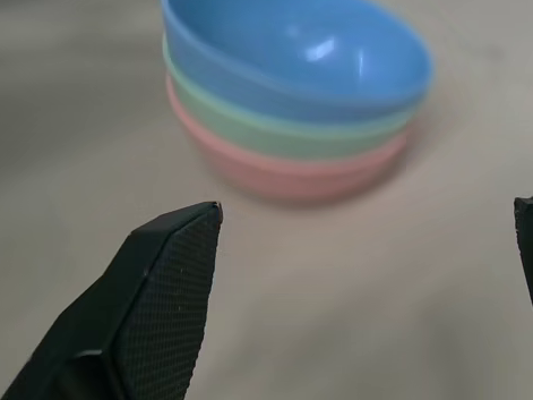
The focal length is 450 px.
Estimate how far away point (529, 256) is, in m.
0.094
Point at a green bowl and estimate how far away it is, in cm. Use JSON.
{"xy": [274, 137], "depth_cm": 19.5}
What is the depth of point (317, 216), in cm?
24.0
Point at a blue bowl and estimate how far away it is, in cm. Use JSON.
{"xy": [364, 67], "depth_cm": 27.5}
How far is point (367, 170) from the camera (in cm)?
23.1
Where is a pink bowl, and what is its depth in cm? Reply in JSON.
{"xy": [277, 178], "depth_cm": 21.2}
